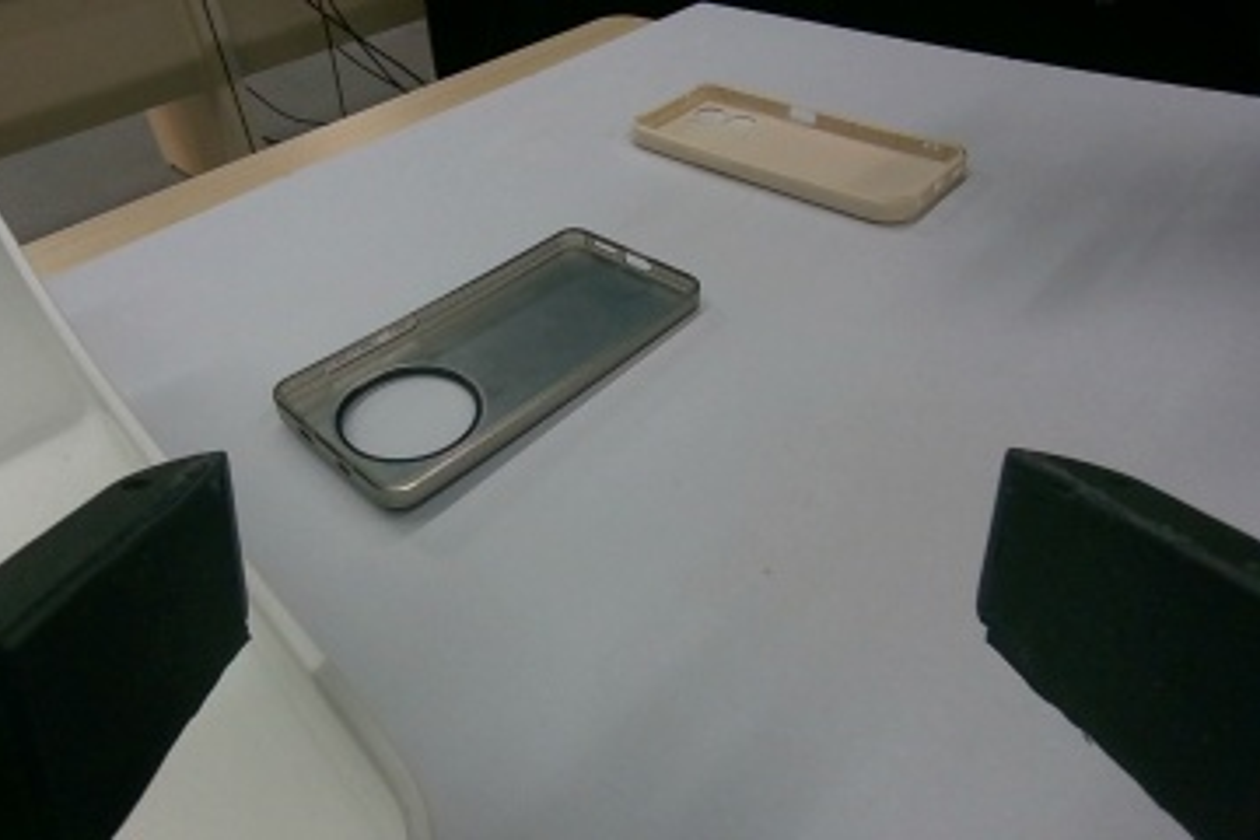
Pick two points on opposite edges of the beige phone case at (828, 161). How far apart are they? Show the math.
Physical size ≈ 17.3 cm
Edges: (644, 114), (946, 191)
Size in pixels = √((946 - 644)² + (191 - 114)²) = 312 px
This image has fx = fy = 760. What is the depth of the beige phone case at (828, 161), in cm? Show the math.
Depth = focal length · physical size / size in pixels = 760 · 17.3 / 312 = 42.1 cm
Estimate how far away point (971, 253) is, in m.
0.339
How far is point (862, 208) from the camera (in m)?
0.362
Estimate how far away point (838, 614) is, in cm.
21.2
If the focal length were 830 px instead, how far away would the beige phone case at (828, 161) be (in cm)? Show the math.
Depth = focal length · physical size / size in pixels = 830 · 17.3 / 312 = 46.0 cm
